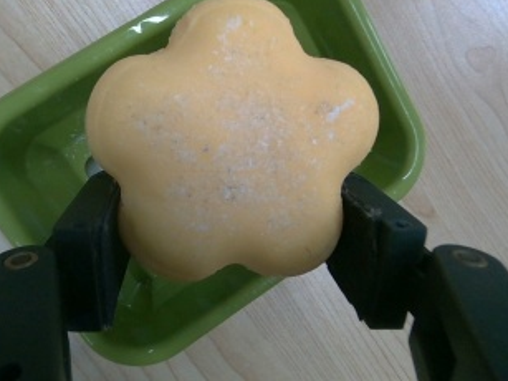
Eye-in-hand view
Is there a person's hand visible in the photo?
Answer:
No, there is no person's hand in view.
closest to cam between the dish at pixel column 9, row 141 and the soap at pixel column 230, row 136?
Answer:
the soap
The soap at pixel column 230, row 136 — how wide is it in reality?
Answer:
5.5 centimeters
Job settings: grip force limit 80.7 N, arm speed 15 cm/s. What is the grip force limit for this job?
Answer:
The grip force limit is 80.7 N.
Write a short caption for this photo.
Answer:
Gripper holding a yellow flower-shaped object
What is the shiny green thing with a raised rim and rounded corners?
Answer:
A green tray
